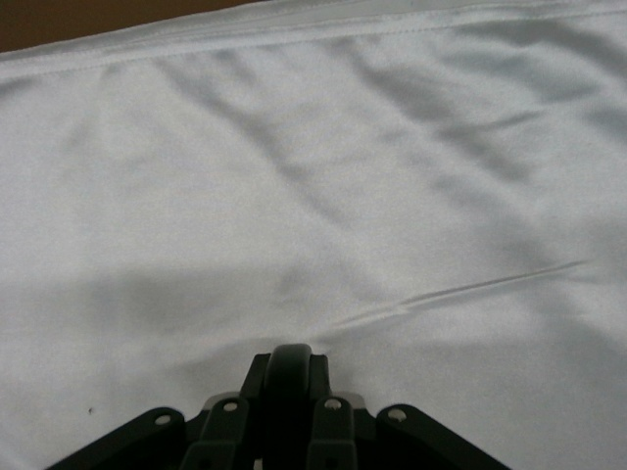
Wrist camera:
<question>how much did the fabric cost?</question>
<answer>i can't tell what the fabric cost from a photo.</answer>
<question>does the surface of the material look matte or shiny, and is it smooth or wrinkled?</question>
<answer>it has a soft satin-like sheen with some wrinkles and creases.</answer>
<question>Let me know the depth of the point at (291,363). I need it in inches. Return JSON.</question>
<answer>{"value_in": 5.1}</answer>
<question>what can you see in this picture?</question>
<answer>silvery cloth, black gripper, a bit of brown surface</answer>
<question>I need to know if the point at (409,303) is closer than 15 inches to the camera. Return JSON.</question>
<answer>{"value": true}</answer>
